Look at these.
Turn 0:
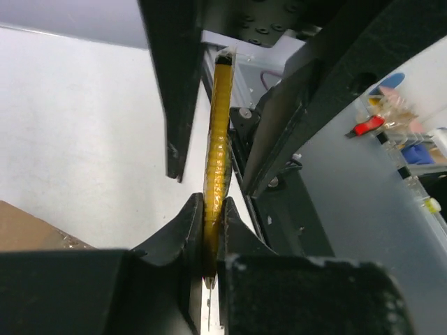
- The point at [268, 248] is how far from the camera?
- around 8.1 cm
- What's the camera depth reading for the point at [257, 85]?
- around 68.0 cm
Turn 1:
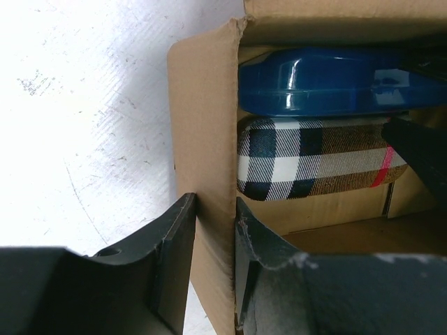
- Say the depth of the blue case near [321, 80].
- around 15.6 cm
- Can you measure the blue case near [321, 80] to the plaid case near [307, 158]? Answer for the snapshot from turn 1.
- around 5.1 cm
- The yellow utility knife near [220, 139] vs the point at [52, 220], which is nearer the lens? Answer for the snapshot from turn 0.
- the yellow utility knife near [220, 139]
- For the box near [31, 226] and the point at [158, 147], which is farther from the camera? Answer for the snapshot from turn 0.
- the point at [158, 147]
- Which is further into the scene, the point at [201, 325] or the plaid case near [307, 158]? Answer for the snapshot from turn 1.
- the point at [201, 325]
